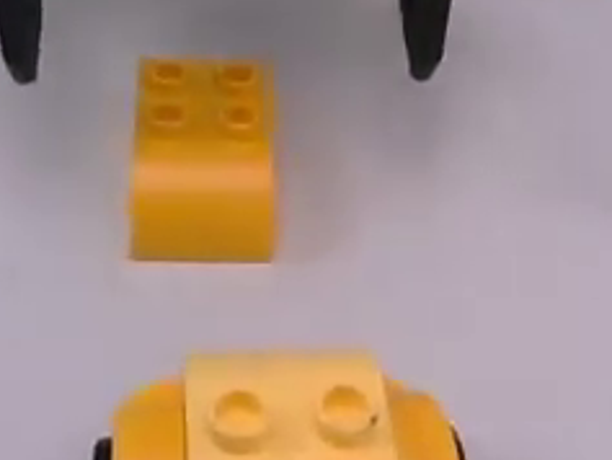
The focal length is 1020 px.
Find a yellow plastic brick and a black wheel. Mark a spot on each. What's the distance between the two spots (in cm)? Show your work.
Yellow plastic brick: at (202, 140), depth ~ 22.8 cm
Black wheel: at (107, 445), depth ~ 16.2 cm
Difference across the image ~ 5.2 cm
Depth difference = 22.8 - 16.2 = 6.6 cm
Distance = sqrt(difference across the image**2 + depth difference**2) = sqrt(5.2**2 + 6.6**2) = 8.4 cm
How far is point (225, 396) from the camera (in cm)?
15.3
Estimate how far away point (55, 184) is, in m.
0.243
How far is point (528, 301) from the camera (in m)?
0.231
